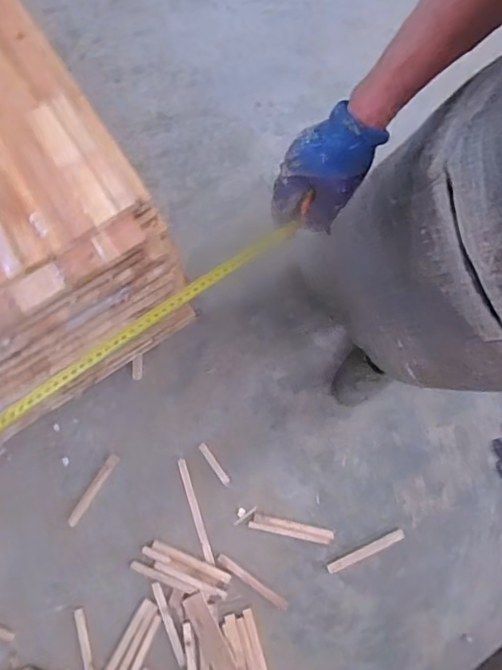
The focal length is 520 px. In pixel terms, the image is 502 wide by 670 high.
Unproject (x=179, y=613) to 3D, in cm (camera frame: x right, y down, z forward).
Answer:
(-16.1, 62.8, 117.2)

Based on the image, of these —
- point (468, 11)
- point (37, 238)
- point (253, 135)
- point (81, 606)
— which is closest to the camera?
point (468, 11)

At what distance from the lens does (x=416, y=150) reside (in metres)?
0.545

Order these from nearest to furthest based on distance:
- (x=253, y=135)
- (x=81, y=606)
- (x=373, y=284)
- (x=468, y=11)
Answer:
(x=468, y=11), (x=373, y=284), (x=81, y=606), (x=253, y=135)

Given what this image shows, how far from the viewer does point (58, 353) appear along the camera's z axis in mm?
810

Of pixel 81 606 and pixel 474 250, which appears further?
pixel 81 606

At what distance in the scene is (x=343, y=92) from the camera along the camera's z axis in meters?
1.394

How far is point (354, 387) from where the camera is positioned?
1.247m

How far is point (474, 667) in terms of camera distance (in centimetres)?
117.7

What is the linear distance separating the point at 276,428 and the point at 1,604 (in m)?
0.752

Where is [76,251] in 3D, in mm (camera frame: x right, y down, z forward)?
(-206, -99, 616)

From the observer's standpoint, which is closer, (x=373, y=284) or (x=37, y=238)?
(x=37, y=238)

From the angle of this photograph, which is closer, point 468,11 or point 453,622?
point 468,11

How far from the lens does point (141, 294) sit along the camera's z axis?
31.25 inches

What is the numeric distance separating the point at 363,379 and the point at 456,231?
81.7cm

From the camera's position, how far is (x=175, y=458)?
1.265 meters

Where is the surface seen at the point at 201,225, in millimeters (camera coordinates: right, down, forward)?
(-126, -277, 1313)

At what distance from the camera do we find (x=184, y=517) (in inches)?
48.73

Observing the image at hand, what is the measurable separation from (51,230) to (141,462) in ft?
2.557

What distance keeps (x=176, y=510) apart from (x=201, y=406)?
253 millimetres

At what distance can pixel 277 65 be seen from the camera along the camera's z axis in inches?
56.11

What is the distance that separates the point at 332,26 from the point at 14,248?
48.75 inches

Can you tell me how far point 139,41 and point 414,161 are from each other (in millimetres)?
1204
